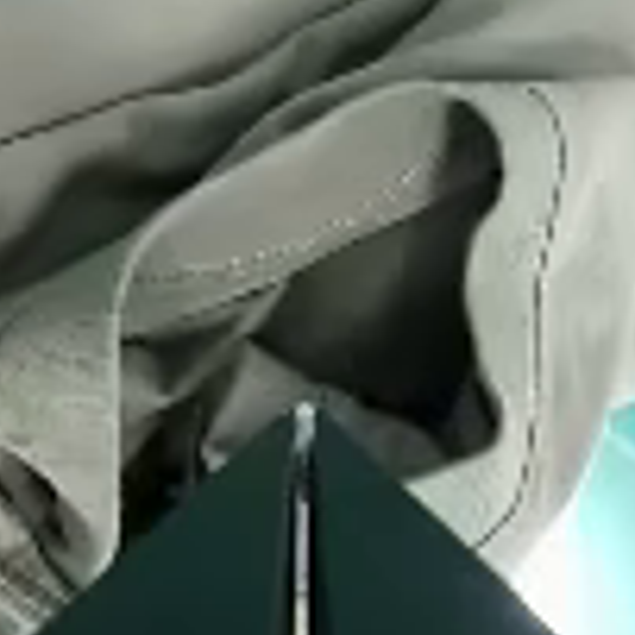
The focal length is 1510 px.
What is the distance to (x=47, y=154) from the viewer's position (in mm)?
330

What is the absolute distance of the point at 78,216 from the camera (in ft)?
1.11

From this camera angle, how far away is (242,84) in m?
0.35

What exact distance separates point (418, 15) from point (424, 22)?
0.01 meters

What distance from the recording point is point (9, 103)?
326mm

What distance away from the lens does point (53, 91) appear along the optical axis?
33.2 centimetres

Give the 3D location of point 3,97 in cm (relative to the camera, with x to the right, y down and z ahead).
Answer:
(-6.8, -4.8, 32.5)

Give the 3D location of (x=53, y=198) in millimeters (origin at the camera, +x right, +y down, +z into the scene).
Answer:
(-59, -27, 335)

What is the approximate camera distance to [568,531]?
1.638 feet

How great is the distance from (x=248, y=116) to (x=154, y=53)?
2.9cm

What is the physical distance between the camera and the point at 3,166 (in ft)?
1.07

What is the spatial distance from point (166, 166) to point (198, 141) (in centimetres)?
1.0

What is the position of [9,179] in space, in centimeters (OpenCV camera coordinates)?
(-6.7, -3.0, 32.7)

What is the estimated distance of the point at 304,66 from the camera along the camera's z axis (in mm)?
366

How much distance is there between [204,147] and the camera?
35.5cm
